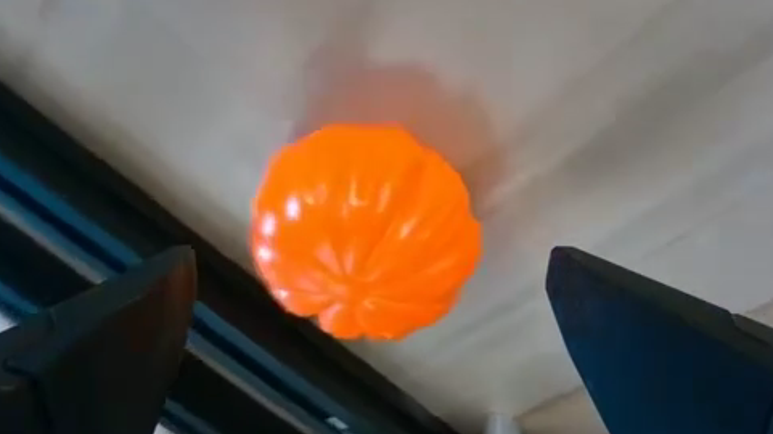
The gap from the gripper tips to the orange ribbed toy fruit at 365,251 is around 1.2 centimetres.
